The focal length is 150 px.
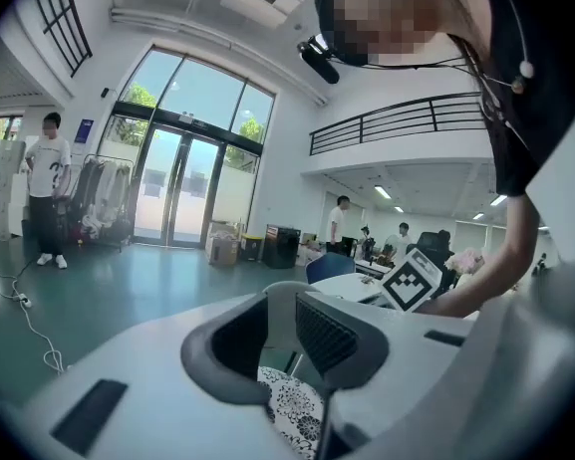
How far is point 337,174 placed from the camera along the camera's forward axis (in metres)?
4.199

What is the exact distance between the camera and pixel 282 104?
3.207m

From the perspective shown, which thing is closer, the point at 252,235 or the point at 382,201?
the point at 252,235

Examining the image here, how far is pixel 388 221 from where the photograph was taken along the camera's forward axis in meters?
6.149

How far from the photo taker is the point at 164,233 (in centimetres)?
245.3

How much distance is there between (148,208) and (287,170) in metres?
3.241

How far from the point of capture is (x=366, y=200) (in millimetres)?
6238

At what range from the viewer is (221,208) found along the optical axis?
3.090 metres

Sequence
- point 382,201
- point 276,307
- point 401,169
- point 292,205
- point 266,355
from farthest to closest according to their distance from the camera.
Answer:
point 382,201 → point 292,205 → point 401,169 → point 266,355 → point 276,307

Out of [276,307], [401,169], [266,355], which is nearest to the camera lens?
[276,307]

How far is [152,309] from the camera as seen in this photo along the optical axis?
1013 millimetres

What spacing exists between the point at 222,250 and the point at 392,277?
262.0cm

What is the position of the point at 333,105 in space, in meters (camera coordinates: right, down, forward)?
(1.357, -3.515, 3.402)

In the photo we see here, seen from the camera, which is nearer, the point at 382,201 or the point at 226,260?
the point at 226,260

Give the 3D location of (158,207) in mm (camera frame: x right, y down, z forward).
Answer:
(-2477, -405, 2319)

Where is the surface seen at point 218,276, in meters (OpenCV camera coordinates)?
(-1.007, 0.699, 2.060)

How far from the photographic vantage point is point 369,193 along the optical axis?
201.76 inches

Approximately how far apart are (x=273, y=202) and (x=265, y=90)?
3.173m

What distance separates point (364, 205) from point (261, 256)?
5223 millimetres

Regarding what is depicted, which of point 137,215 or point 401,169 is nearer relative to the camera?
point 137,215

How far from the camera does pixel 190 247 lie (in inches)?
110.52

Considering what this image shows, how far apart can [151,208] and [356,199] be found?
6534mm

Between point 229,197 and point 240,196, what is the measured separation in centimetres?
26.3
